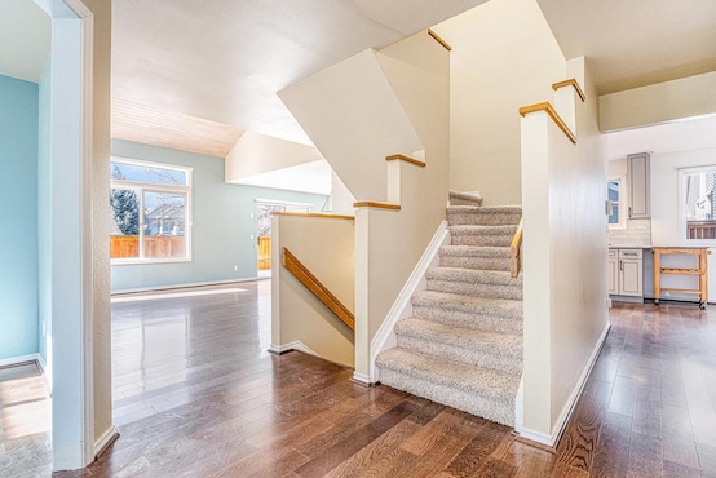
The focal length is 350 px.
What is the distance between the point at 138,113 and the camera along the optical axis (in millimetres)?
6222

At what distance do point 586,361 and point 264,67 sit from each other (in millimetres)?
3666

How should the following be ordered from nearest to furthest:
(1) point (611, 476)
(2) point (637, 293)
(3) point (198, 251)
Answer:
(1) point (611, 476), (2) point (637, 293), (3) point (198, 251)

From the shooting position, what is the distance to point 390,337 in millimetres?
2739

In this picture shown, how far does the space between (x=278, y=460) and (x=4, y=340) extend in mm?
2796

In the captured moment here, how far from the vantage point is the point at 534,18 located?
4.13 meters

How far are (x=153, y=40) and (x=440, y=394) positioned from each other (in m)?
3.32

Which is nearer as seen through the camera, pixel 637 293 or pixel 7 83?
pixel 7 83

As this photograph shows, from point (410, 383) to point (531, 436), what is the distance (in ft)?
2.59

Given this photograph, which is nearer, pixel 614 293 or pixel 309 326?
pixel 309 326

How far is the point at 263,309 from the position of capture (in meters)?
5.38

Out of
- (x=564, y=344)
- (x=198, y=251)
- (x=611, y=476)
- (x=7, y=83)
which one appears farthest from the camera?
(x=198, y=251)

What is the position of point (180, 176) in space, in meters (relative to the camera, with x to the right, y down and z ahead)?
(-4.02, -1.41, 7.98)

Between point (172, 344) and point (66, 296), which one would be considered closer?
point (66, 296)

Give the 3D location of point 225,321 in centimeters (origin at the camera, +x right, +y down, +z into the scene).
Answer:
(-174, 108, 458)

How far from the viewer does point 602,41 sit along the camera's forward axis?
249cm

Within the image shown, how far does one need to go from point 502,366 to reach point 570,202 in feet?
3.78

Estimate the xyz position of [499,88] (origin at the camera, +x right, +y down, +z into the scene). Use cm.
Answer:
(175, -186, 447)

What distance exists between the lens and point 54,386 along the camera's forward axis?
61.5 inches

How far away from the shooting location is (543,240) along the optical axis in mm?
1841

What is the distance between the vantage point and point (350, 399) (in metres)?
2.32

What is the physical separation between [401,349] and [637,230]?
19.6 feet

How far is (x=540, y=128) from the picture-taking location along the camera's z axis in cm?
184
